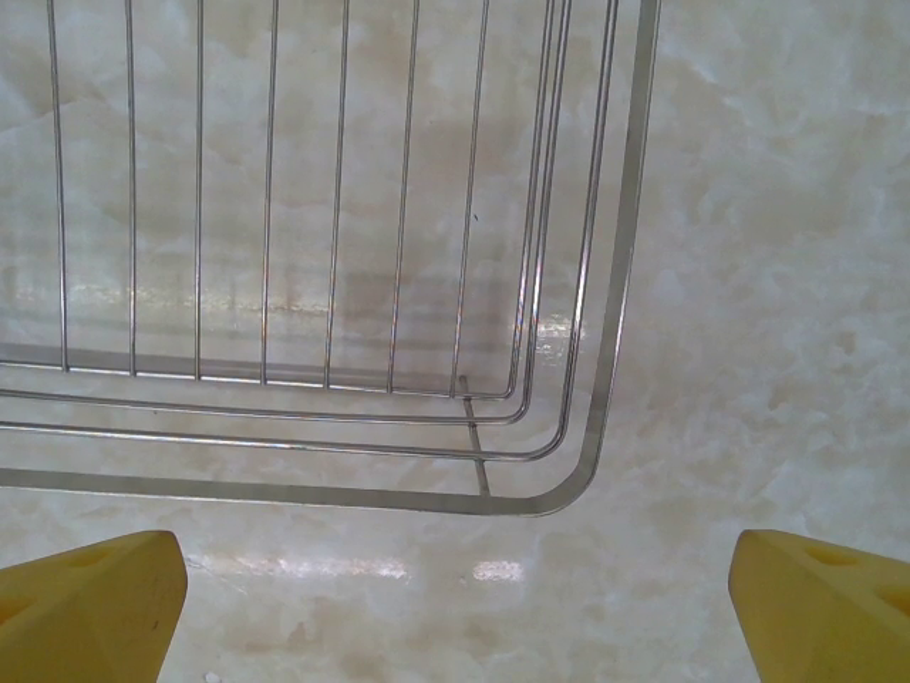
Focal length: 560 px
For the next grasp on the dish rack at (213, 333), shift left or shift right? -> Left
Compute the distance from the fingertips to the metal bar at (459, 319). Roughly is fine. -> ~20 centimetres
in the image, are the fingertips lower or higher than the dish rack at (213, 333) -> Lower
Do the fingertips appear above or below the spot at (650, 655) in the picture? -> Above
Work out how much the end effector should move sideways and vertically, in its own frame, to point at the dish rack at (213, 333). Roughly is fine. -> Left by 12 centimetres and down by 4 centimetres
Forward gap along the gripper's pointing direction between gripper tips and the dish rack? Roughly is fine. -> ~19 centimetres
